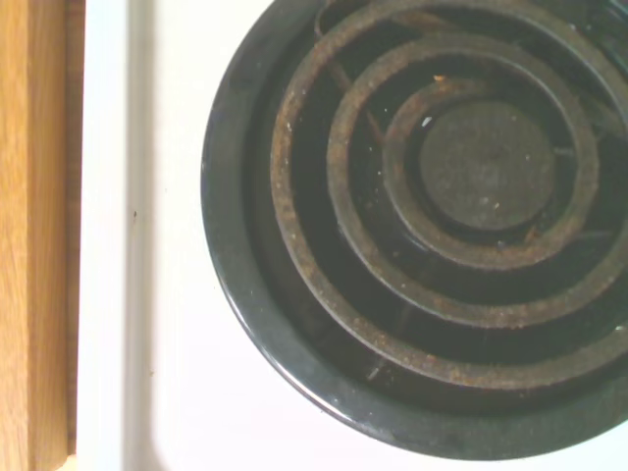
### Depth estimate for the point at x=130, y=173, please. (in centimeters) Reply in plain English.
Relative to the camera, the point at x=130, y=173 sits at a depth of 22.1 centimeters.

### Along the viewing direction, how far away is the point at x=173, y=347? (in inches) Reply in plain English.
The range from the camera to the point at x=173, y=347 is 8.6 inches.

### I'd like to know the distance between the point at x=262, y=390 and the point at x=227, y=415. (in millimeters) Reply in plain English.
As the crow flies, the point at x=262, y=390 to the point at x=227, y=415 is 16 millimeters.

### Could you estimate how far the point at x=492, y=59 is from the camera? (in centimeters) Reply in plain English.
The distance between the lens and the point at x=492, y=59 is 17.8 centimeters.

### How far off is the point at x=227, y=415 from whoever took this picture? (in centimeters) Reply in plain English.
Seen from the camera, the point at x=227, y=415 lies at a depth of 21.8 centimeters.

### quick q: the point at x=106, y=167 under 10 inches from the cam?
yes

